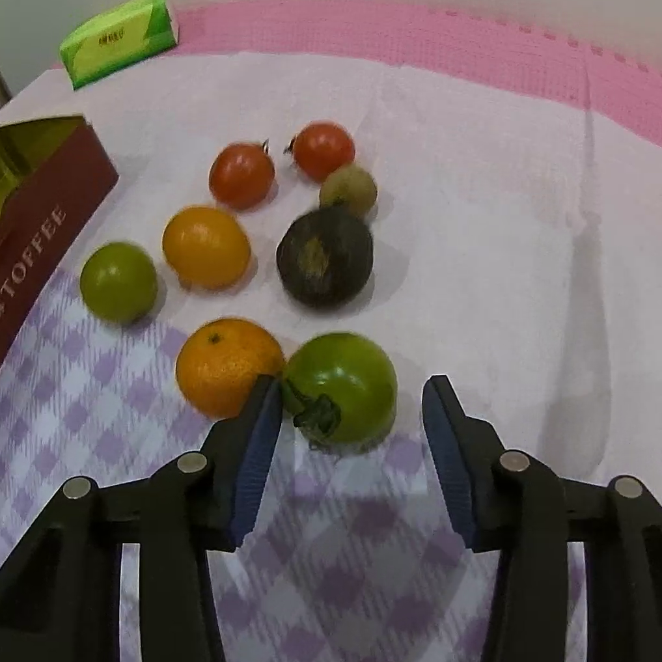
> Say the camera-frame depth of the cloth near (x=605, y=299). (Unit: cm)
15.1 cm
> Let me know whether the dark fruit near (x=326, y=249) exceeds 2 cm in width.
yes
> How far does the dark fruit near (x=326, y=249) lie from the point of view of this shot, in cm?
14.6 cm
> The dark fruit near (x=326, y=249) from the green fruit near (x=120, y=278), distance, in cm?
8.5 cm
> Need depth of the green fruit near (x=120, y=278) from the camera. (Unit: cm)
14.4 cm
